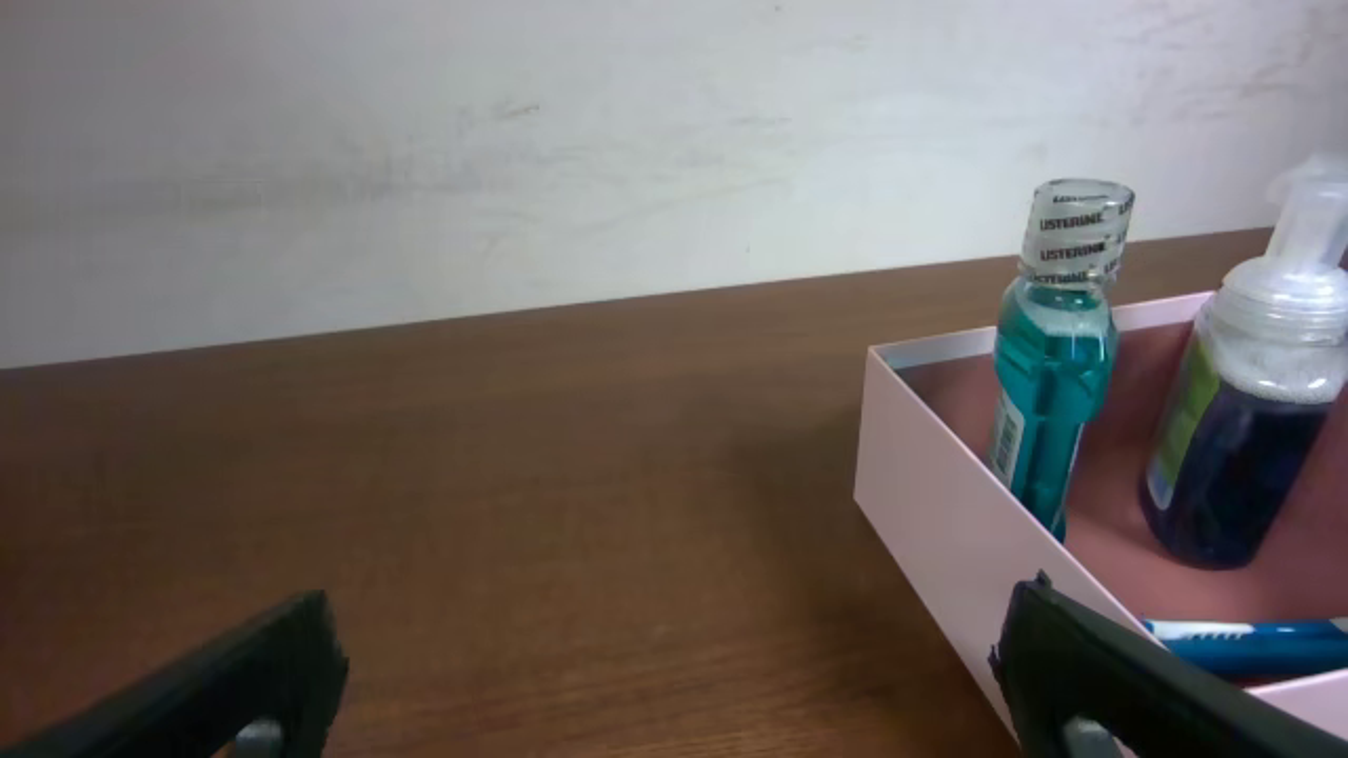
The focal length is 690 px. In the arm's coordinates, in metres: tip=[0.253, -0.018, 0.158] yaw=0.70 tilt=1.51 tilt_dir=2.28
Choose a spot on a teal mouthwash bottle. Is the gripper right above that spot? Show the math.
Teal mouthwash bottle: pixel (1056, 348)
Where the gripper would land: below the picture
Gap right in the picture ≈ 0.132 m
Gap up in the picture ≈ 0.149 m
Picture right, in the arm's axes = (cos(yaw), sin(yaw)) = (cos(0.70), sin(0.70)) = (0.765, 0.644)
Picture up, in the arm's axes = (-sin(yaw), cos(yaw)) = (-0.644, 0.765)
Move = gap right × picture right + gap up × picture up = 0.132 × (0.765, 0.644) + 0.149 × (-0.644, 0.765) = (0.005, 0.199) m
Target = tip + move = (0.253, -0.018) + (0.005, 0.199) = (0.258, 0.181) m
Distance to move = √(0.005² + 0.199²) = 0.199 m
Lined up (within 0.02 m)? 0.199 ≥ 0.02, so no
